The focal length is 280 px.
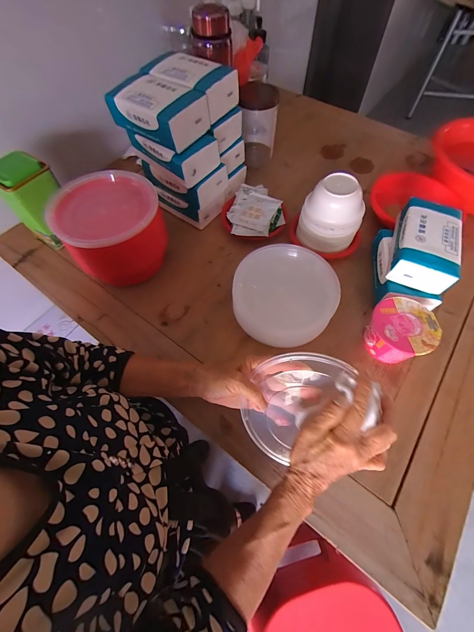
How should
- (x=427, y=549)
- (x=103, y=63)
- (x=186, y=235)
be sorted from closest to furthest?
(x=427, y=549), (x=186, y=235), (x=103, y=63)

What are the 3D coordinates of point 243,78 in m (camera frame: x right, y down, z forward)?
(0.015, -0.559, 0.647)

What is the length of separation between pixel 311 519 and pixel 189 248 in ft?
1.668

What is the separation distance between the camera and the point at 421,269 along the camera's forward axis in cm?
43.1

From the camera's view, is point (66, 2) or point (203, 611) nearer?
point (203, 611)

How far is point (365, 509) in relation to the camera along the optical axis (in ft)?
1.188

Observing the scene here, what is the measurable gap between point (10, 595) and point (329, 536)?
1.110 feet

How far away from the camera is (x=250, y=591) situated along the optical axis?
0.264 metres

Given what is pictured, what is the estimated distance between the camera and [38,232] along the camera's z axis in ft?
1.859

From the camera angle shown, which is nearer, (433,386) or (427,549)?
(427,549)

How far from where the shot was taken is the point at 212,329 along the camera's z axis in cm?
50.1

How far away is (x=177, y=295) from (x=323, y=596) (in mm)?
664

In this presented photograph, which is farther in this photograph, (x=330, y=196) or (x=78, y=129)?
(x=78, y=129)

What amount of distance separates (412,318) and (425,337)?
0.035m

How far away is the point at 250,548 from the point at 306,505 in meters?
0.071

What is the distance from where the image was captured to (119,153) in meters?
0.744

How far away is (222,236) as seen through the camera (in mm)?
591

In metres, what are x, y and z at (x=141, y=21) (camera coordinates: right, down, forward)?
(-0.243, -0.748, 0.699)

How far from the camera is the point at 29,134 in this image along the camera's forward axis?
0.625 meters

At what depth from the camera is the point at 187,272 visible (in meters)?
0.557

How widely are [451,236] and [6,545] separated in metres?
0.623

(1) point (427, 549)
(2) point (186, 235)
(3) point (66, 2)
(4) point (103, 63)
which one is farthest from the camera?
(4) point (103, 63)

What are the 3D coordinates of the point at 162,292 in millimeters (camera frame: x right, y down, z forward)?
(-146, -46, 538)
